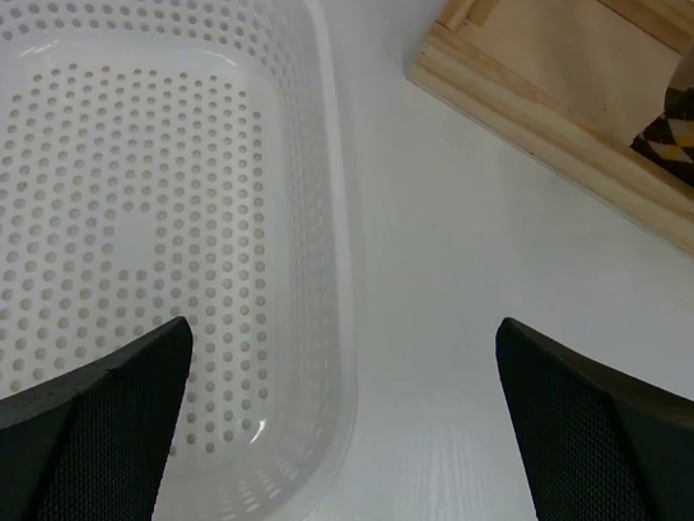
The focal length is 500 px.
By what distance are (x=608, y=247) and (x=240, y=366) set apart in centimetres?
31.1

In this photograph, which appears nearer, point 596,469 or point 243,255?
point 596,469

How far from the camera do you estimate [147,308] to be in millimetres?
309

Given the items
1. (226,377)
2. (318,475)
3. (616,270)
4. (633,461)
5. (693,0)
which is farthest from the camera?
(693,0)

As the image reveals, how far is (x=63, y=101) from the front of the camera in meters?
0.342

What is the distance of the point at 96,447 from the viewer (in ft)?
0.305

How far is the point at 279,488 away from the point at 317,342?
77 mm

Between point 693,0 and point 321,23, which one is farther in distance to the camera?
point 693,0

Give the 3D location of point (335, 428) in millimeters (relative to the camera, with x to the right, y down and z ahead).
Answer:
(-5, 79, 232)

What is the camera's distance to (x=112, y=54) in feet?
1.181

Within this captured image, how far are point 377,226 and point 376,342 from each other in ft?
0.282

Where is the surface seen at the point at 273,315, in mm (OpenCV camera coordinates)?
(-48, 36, 324)

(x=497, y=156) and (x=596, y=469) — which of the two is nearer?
(x=596, y=469)

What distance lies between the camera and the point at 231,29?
35.9cm

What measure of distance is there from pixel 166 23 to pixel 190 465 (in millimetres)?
296

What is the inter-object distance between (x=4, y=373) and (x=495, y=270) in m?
0.327

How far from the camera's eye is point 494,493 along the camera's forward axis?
32.1cm

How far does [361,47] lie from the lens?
0.423 m

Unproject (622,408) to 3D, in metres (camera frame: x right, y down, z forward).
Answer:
(0.046, 0.025, 0.082)

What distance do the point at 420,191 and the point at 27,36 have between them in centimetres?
29.4

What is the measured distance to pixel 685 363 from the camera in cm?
39.0

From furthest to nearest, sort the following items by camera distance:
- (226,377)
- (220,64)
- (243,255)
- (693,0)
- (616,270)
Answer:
(693,0)
(616,270)
(220,64)
(243,255)
(226,377)

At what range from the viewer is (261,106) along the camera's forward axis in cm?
37.4
